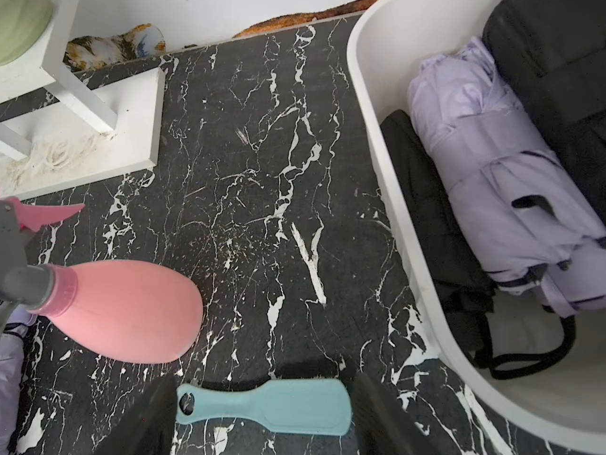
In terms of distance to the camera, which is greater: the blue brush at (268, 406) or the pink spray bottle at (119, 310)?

the blue brush

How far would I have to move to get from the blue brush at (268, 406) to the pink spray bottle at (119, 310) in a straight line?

13.8 cm

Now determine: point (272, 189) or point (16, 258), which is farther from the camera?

point (272, 189)

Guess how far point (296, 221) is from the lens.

32.8 cm

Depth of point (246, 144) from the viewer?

37.2 cm

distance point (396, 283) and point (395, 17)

19.5 cm

